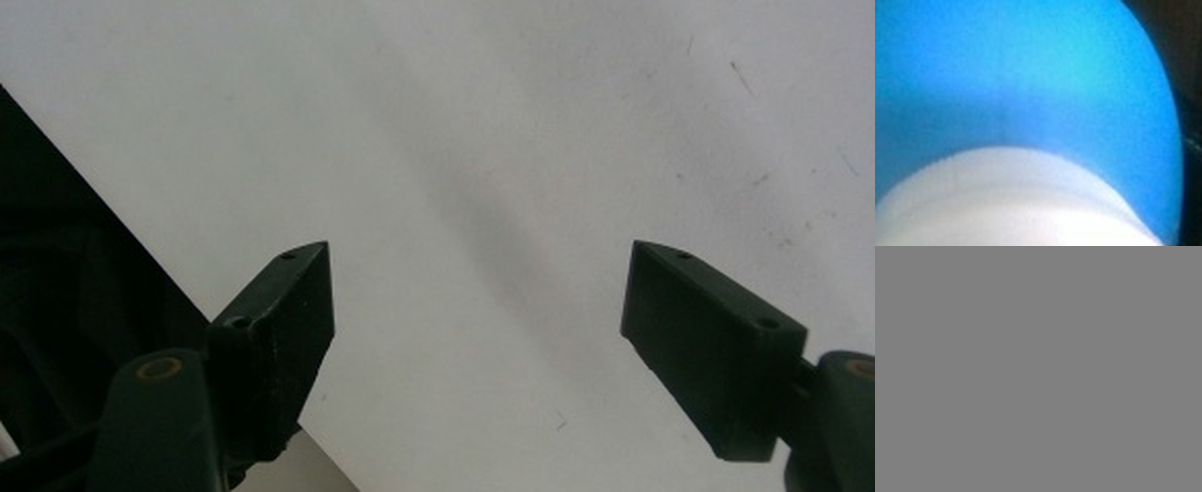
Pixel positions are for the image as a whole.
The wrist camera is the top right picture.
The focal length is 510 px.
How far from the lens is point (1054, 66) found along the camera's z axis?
0.240ft

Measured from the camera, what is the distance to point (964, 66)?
2.74 inches

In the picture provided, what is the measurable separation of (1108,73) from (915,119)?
2.9 cm

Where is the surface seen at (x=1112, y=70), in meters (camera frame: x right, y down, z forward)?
(0.010, -0.008, 0.078)

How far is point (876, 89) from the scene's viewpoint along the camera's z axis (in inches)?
2.74

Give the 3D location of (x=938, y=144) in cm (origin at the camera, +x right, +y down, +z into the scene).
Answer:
(-1.4, 0.3, 6.8)

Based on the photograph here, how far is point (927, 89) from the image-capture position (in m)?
0.07

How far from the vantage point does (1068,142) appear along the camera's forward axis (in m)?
0.07

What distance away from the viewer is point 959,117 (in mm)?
69

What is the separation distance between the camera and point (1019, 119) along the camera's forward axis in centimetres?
7.0

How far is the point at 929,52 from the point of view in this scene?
70 mm

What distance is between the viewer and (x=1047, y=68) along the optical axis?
7.3 cm

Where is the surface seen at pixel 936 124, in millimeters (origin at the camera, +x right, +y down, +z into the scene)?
(-14, 0, 68)
